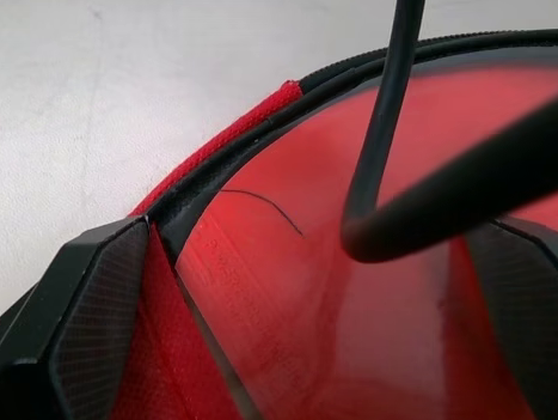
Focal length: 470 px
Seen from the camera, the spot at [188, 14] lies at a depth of 0.148 m.
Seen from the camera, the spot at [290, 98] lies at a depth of 0.116 m.
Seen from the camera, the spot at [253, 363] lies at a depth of 0.090 m.
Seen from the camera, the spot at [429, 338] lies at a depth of 0.093 m.
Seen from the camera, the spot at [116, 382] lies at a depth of 0.076 m.
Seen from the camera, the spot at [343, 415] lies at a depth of 0.087 m.
